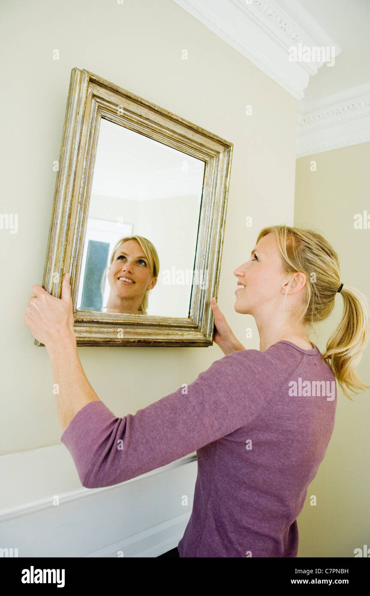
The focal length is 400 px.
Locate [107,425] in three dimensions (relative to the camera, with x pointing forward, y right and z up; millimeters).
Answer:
(802, -156, -258)

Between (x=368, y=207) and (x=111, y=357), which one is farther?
(x=368, y=207)

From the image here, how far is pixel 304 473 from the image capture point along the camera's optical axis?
0.99m

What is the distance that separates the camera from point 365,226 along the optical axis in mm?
2500

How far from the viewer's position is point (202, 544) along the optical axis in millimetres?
1017

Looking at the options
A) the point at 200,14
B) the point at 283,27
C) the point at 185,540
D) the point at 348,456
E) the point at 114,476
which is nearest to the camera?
the point at 114,476

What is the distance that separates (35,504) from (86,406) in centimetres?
41

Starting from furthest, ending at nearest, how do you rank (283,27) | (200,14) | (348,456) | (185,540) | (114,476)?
(348,456) → (283,27) → (200,14) → (185,540) → (114,476)

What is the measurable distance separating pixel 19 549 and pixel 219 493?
570 millimetres

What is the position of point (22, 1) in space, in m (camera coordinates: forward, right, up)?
(1.09, -0.44, 0.81)

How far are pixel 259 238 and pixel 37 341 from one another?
2.65 ft

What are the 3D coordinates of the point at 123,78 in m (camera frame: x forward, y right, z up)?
(1.33, -0.21, 0.73)

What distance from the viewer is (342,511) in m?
2.39

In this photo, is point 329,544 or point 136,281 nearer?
point 136,281

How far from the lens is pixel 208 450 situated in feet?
3.44

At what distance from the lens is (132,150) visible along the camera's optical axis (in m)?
1.29

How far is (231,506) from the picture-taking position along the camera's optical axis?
0.97m

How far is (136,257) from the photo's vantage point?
51.5 inches

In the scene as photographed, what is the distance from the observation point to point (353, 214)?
2547mm

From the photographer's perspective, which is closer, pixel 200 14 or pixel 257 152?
pixel 200 14

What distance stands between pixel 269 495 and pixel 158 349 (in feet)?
2.20

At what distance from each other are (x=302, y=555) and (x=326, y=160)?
102 inches

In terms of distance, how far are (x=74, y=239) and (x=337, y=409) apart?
2.12 meters
